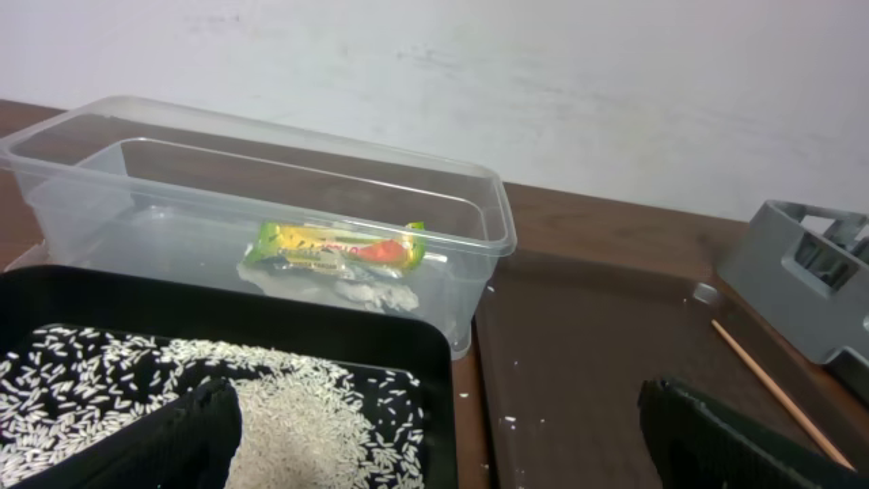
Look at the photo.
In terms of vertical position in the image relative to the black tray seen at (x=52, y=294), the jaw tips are further down.
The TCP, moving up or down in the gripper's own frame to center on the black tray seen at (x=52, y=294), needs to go 7.4cm down.
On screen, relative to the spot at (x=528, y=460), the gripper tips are higher.
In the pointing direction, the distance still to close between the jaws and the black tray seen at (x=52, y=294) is 15.8cm.
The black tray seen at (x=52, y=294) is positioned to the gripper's left.
